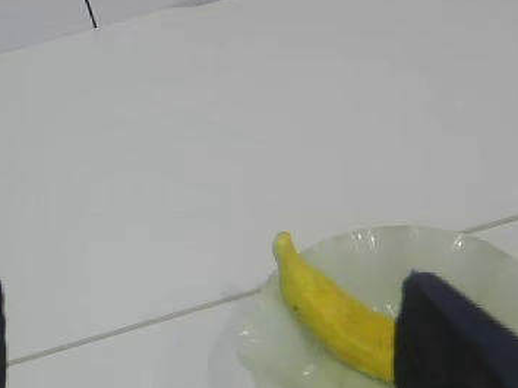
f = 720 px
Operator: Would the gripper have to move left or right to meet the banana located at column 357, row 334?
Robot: right
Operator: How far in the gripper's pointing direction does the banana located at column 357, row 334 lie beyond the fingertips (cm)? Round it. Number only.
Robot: 32
